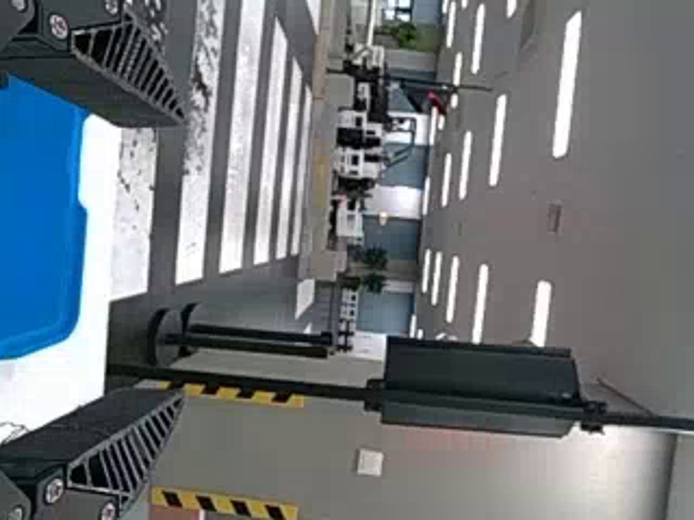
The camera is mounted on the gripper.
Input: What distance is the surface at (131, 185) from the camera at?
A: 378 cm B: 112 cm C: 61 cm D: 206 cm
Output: D
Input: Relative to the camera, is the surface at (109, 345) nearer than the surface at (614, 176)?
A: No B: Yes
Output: B
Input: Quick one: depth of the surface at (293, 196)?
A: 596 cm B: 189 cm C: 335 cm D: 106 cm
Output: A
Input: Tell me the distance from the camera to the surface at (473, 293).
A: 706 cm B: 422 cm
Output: A
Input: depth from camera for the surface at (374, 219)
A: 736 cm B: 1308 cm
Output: B
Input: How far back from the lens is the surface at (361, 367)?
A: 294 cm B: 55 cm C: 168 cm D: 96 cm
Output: A
